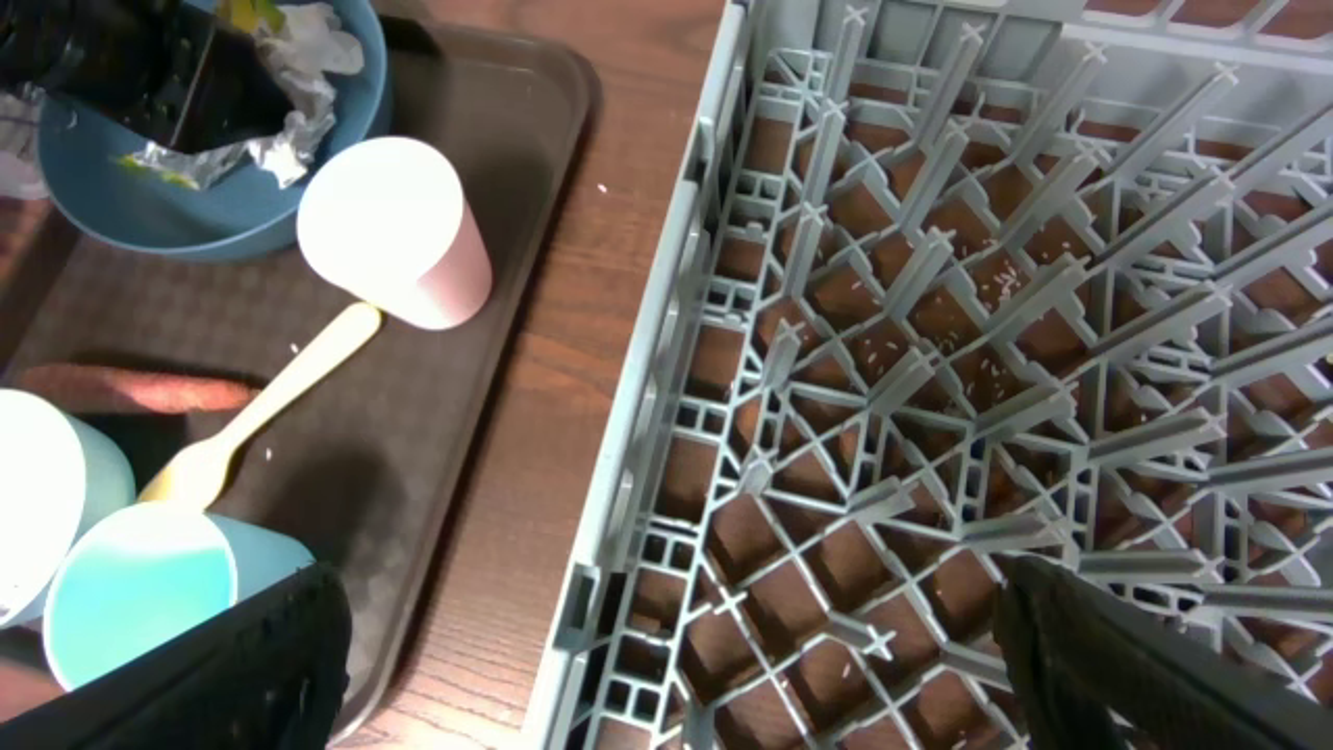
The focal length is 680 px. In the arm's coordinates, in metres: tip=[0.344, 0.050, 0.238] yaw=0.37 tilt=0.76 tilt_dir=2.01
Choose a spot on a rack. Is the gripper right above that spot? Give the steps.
Rack: at (979, 313)
Where the gripper would land: (696, 608)
Offset right in the picture ≈ 0.146 m
Offset up in the picture ≈ 0.143 m
Picture right, in the arm's axes = (cos(yaw), sin(yaw)) = (cos(0.37), sin(0.37)) = (0.932, 0.362)
Picture up, in the arm's axes = (-sin(yaw), cos(yaw)) = (-0.362, 0.932)
Move = offset right × picture right + offset up × picture up = 0.146 × (0.932, 0.362) + 0.143 × (-0.362, 0.932) = (0.084, 0.186) m
New position = tip + move = (0.344, 0.050) + (0.084, 0.186) = (0.428, 0.236) m
Length of the move = √(0.084² + 0.186²) = 0.204 m
Lined up (within 0.02 m)? 0.204 ≥ 0.02, so no
